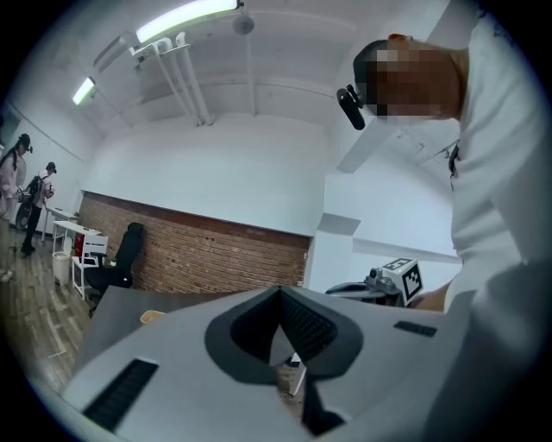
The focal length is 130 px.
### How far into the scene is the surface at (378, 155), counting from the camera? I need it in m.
Maybe 1.523 metres.

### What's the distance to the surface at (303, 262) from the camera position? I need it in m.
Roughly 1.363 metres.

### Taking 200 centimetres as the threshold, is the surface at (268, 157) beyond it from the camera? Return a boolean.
false

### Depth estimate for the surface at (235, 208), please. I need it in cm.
130.6 centimetres from the camera.

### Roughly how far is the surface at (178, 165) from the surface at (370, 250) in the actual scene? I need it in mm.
2687 millimetres or so.

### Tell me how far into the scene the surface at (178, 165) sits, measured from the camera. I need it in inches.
That's 54.6 inches.

